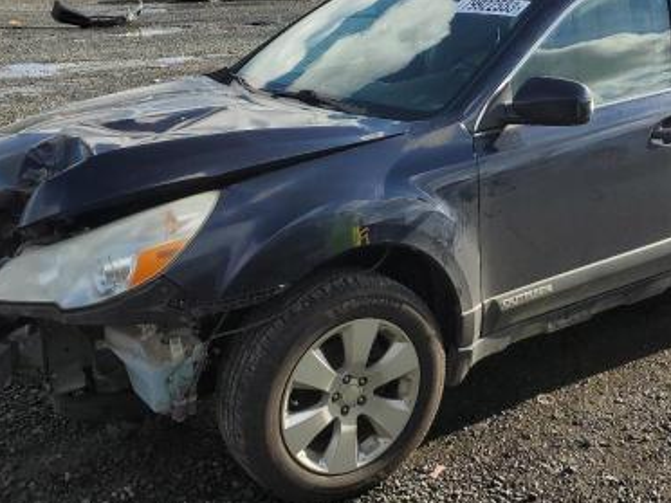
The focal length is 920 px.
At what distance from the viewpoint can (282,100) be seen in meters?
3.71

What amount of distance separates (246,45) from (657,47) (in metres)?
12.2

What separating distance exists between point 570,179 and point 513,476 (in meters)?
1.11

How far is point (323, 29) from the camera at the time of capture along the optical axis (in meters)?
4.28

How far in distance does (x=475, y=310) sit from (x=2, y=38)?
15253 millimetres

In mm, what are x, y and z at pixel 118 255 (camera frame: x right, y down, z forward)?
(-625, 8, 2737)

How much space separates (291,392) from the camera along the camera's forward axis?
2991mm

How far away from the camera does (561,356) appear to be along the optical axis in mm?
4191

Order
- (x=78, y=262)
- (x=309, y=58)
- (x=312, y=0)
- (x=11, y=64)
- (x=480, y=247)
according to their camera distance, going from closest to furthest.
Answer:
(x=78, y=262), (x=480, y=247), (x=309, y=58), (x=11, y=64), (x=312, y=0)

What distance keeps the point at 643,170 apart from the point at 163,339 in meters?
2.01

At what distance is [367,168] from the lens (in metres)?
3.03

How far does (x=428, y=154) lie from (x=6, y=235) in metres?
1.40

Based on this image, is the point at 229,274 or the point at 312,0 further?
the point at 312,0

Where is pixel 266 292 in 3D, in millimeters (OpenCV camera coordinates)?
(-207, 124, 2823)

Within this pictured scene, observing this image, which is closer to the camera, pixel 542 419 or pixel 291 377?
pixel 291 377

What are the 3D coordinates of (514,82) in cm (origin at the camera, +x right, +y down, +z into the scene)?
(66, -63, 333)

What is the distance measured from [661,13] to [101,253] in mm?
2512

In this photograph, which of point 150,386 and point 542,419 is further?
point 542,419

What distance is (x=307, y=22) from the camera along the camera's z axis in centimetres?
451

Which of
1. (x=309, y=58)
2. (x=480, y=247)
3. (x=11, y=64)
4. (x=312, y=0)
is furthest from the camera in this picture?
(x=312, y=0)

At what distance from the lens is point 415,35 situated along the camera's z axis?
3753 mm

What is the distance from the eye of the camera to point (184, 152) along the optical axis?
2.94 m

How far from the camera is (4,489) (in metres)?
3.29
